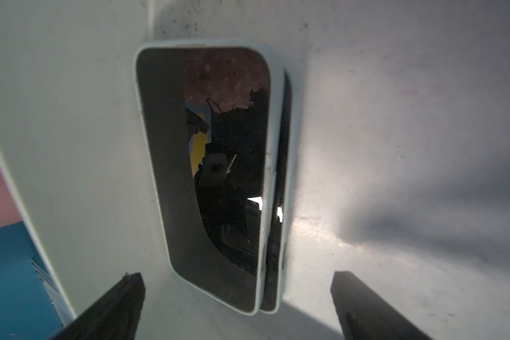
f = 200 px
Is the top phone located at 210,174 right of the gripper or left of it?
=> Left
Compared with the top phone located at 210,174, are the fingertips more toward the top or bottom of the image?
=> Bottom
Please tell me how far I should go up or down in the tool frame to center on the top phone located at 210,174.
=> Up: 3.4 cm
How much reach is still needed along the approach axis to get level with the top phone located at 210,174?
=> 5.0 cm
